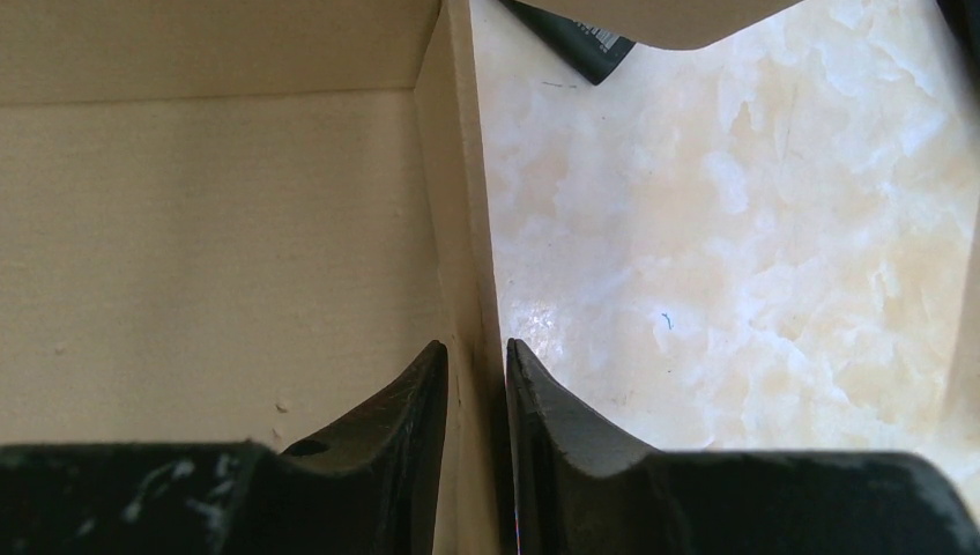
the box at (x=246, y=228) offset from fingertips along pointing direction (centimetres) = 3.8
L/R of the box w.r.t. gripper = left
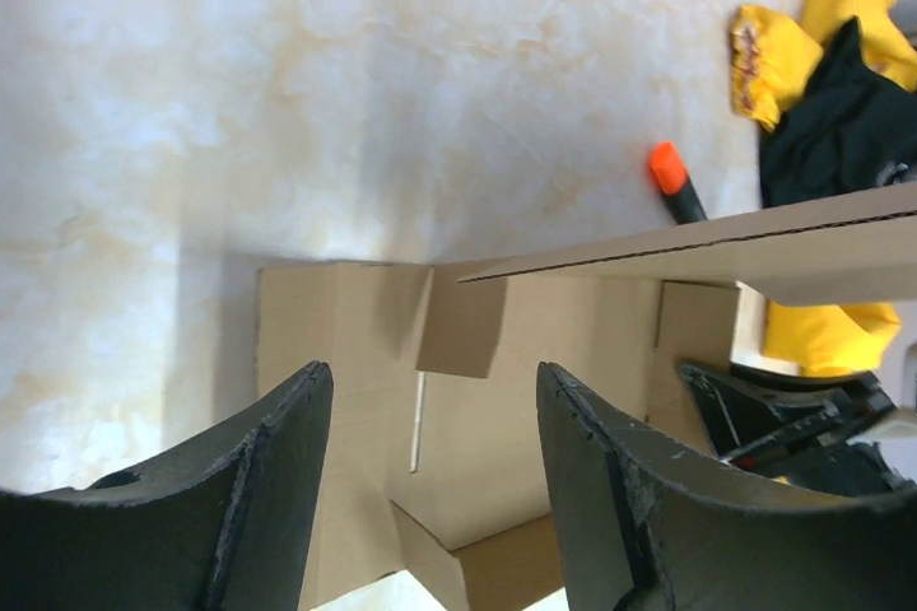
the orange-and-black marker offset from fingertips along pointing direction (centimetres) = 26.8
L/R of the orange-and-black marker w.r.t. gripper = right
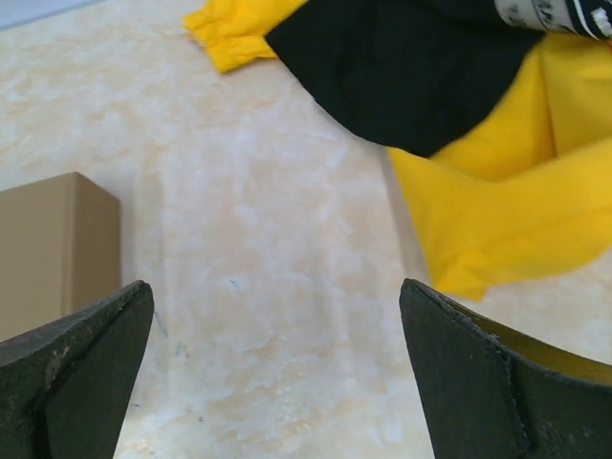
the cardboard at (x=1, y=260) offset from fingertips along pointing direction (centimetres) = 9.9
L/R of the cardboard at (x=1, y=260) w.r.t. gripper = left
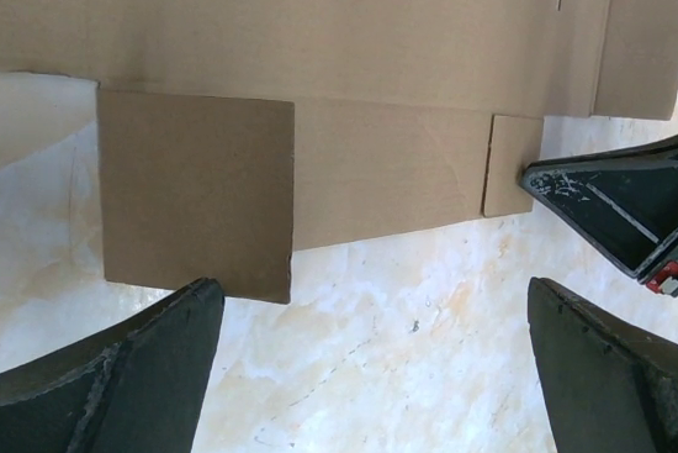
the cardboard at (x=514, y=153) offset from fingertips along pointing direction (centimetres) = 14.8
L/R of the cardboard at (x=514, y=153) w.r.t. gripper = right
